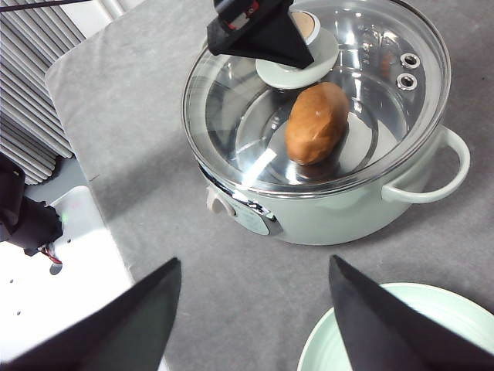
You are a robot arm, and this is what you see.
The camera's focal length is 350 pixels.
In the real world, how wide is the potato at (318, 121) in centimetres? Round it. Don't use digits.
six centimetres
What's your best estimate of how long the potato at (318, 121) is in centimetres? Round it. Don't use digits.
nine centimetres
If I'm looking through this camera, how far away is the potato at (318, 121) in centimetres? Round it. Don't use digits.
thirty-four centimetres
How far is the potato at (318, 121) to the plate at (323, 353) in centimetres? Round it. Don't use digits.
twenty-two centimetres
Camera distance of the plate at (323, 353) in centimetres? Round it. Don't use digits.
thirty-three centimetres
